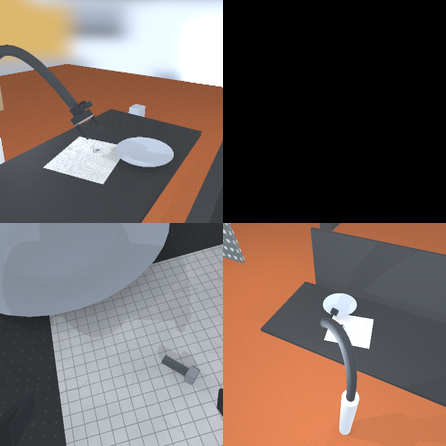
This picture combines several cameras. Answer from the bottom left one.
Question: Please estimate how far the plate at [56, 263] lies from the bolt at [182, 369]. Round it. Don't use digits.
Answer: seventeen centimetres

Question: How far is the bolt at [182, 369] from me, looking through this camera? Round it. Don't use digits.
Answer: seventeen centimetres

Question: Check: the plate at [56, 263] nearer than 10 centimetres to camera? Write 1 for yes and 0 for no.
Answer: 0

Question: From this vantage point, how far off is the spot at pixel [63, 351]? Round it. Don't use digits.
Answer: twenty-one centimetres

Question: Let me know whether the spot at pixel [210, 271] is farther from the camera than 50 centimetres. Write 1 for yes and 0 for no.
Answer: 0

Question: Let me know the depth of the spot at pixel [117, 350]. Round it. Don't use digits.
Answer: twenty centimetres

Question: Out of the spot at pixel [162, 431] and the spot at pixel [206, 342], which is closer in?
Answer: the spot at pixel [162, 431]

